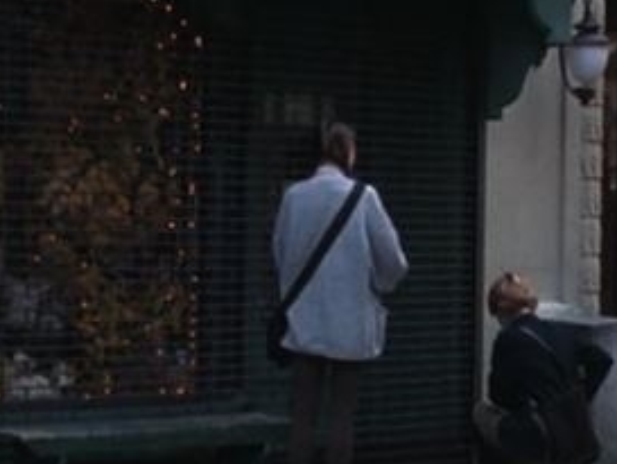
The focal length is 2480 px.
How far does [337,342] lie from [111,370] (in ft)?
3.93

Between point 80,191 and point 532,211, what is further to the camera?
point 532,211

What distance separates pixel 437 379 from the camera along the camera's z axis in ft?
43.5

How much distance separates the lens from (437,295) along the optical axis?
13.3 metres

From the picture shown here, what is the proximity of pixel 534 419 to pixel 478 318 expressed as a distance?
3.93 feet

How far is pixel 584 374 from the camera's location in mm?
12564

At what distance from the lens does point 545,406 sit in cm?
1232

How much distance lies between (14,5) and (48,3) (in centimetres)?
21

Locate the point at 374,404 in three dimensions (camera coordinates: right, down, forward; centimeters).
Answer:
(34, 89, 1291)

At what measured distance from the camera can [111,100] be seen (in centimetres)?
1174

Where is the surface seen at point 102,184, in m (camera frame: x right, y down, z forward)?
(-0.97, -0.22, 11.73)

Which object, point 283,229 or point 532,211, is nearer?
point 283,229

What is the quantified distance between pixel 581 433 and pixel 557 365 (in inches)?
14.5

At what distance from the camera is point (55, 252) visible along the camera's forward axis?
11.5 m

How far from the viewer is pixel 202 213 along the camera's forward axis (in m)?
12.1

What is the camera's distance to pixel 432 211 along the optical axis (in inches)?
522

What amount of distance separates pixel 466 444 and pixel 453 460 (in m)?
0.11

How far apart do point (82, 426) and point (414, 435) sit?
2.47 m

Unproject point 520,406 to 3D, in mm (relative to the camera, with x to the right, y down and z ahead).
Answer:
(1045, 857, 12351)

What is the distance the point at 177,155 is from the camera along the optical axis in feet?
39.5
